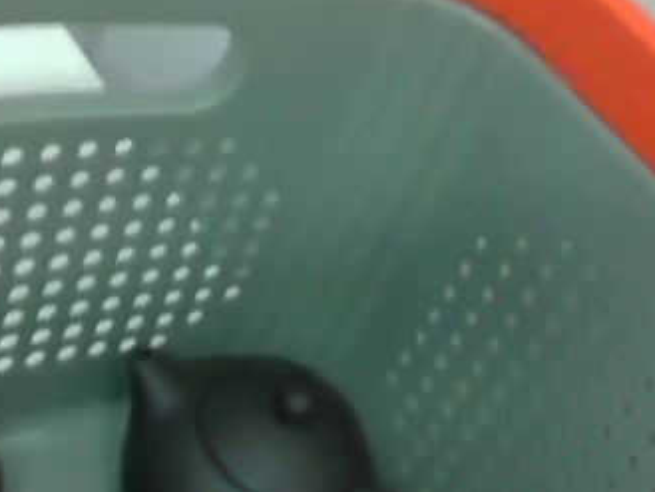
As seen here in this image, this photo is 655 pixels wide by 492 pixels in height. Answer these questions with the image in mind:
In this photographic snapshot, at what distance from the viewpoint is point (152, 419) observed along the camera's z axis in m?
0.361

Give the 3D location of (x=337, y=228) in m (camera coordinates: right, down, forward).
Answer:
(0.003, -0.006, 0.373)

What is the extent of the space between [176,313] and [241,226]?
4.0 cm

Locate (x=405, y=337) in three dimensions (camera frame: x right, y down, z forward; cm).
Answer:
(2.5, 2.9, 38.0)

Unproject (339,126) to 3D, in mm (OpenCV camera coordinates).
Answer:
(3, -34, 347)

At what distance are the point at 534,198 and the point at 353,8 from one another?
70mm

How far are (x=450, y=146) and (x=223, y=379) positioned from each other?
99 millimetres

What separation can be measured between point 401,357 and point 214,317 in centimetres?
6.3

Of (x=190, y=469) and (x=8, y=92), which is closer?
(x=8, y=92)

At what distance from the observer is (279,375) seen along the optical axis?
37.4 centimetres

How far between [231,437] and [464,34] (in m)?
0.132

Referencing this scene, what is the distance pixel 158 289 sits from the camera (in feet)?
1.218

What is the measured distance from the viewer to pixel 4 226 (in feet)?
1.052

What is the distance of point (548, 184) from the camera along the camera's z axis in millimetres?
326

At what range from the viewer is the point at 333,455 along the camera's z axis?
36.2 centimetres

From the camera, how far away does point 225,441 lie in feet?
1.154

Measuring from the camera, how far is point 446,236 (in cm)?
35.8

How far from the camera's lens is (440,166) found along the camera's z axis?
351 millimetres

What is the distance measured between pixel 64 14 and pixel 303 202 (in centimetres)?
10.7

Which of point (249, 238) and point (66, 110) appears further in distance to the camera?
point (249, 238)

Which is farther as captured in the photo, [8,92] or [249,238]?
[249,238]
